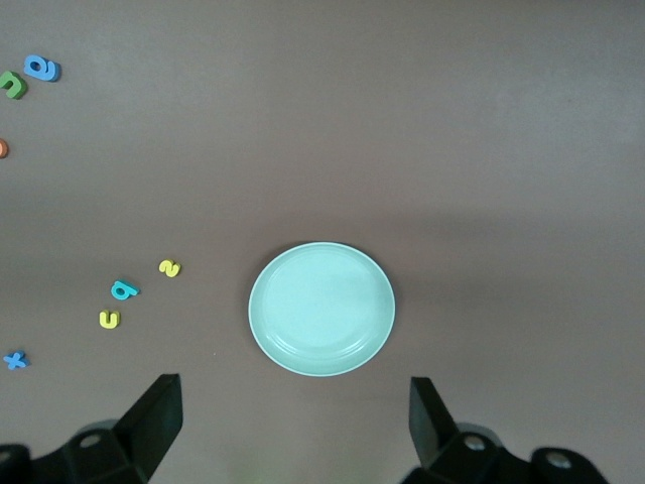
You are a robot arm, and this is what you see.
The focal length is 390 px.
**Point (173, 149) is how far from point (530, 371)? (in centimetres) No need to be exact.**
60 cm

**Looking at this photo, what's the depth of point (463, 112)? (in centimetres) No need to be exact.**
48 cm

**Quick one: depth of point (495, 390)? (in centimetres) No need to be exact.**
60 cm

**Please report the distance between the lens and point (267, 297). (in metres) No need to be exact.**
0.54 m

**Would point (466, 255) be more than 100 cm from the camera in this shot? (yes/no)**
No

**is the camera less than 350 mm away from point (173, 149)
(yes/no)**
No

